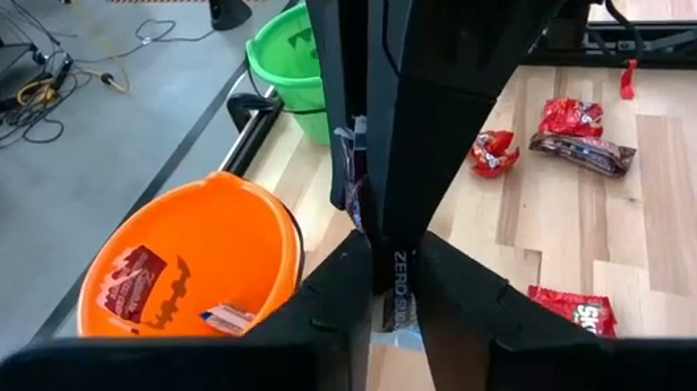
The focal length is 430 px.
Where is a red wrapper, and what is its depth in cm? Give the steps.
Position in the image: (571, 116)
Endpoints: (543, 113), (599, 120)
Apparent size = √((599 − 543)² + (120 − 113)²) = 56 px
Actual size ≈ 6.0 cm
Depth = focal length × actual size / apparent size = 430 × 6.0 / 56 = 46.1 cm
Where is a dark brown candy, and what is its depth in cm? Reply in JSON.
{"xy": [601, 156], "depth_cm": 43.6}
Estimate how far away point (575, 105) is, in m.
0.48
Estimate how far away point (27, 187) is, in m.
2.00
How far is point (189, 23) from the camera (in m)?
2.72
